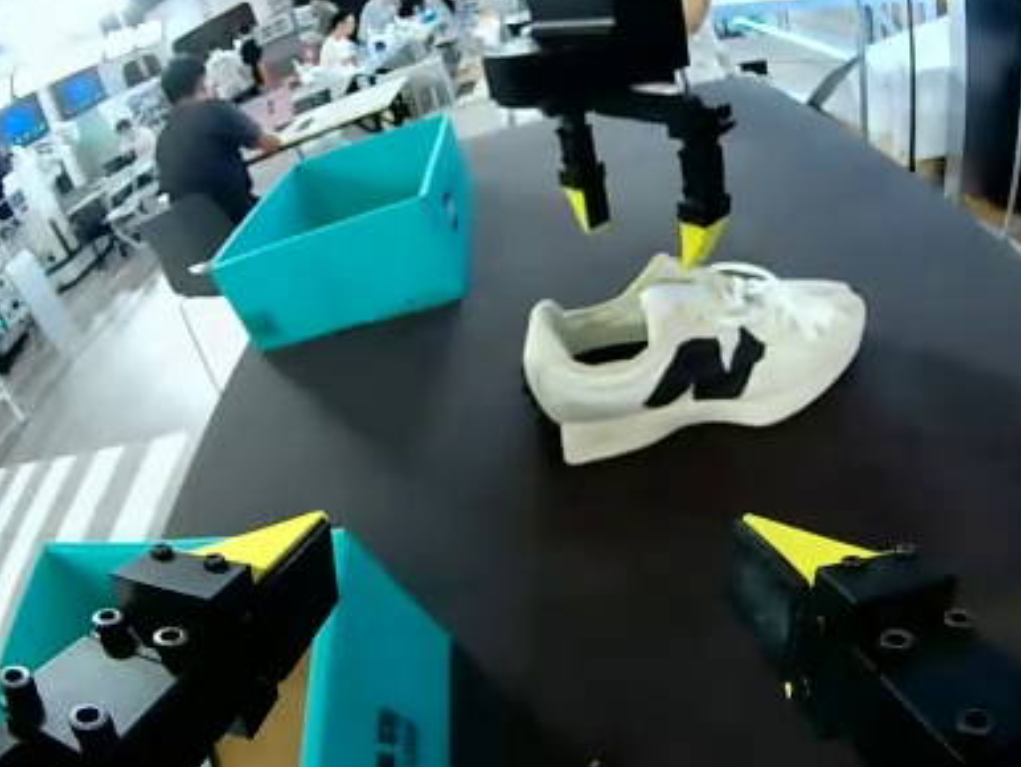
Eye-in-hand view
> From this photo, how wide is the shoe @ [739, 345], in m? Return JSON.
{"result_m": 0.125}
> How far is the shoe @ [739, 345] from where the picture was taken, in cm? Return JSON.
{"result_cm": 39.2}
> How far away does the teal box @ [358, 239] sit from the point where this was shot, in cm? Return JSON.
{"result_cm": 60.7}
